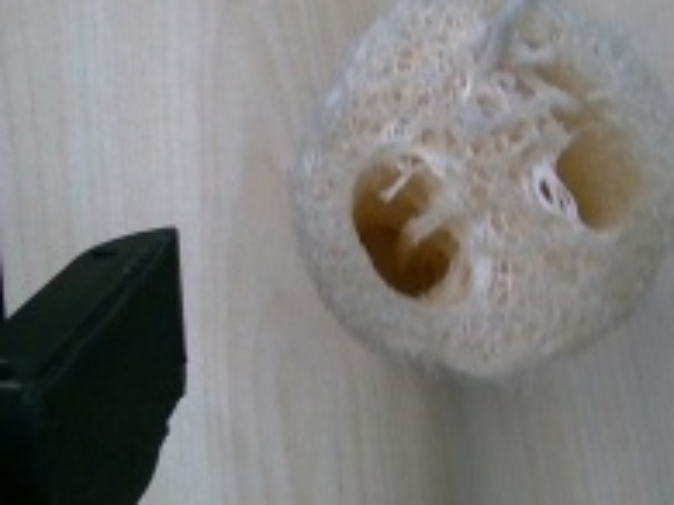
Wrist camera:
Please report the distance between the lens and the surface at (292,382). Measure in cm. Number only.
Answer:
19.3
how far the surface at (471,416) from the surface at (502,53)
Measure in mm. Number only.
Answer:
106
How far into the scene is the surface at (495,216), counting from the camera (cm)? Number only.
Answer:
11.4
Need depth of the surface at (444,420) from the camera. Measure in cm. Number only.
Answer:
18.9
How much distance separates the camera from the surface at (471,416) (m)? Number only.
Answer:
0.188
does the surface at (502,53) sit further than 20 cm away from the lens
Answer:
no
